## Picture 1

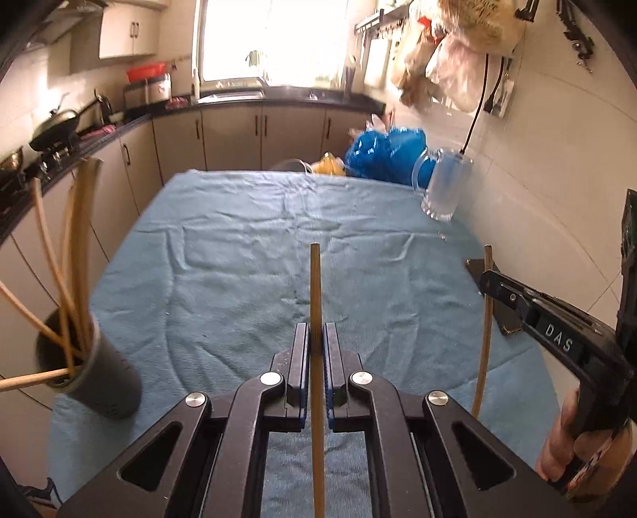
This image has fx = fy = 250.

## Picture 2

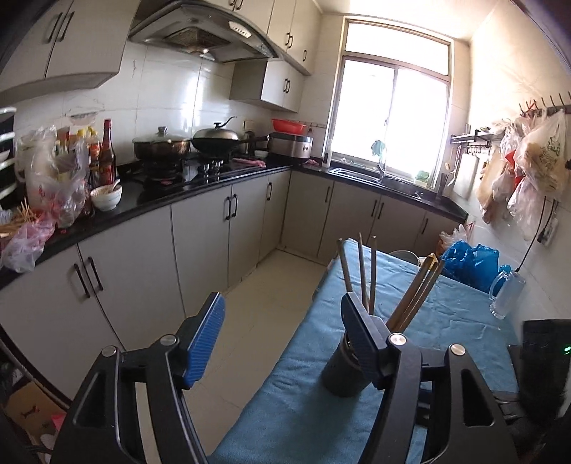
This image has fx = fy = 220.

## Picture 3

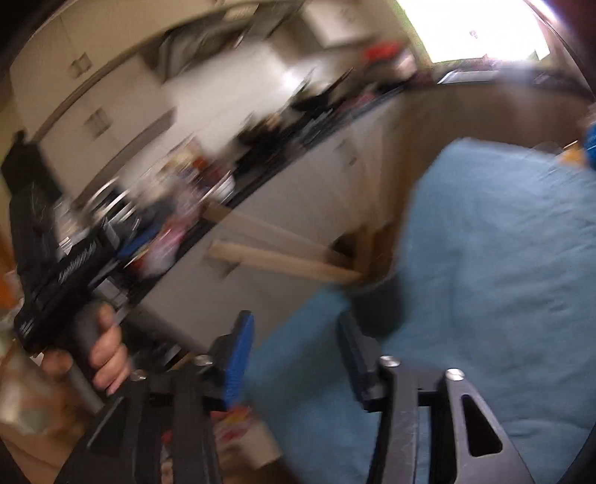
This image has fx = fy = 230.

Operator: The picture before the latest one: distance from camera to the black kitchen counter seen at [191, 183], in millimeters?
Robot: I'd estimate 859mm.
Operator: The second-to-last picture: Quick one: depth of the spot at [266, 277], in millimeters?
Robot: Around 1603mm.
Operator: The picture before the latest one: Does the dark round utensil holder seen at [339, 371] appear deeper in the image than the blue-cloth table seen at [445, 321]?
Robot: No.
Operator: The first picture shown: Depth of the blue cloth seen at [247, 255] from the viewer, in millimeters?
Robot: It's about 340mm away.
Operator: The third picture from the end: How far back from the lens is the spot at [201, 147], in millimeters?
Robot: About 1274mm.
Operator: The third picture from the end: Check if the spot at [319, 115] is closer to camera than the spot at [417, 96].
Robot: No.
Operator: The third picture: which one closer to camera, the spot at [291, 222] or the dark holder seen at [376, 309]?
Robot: The dark holder seen at [376, 309], it seems.
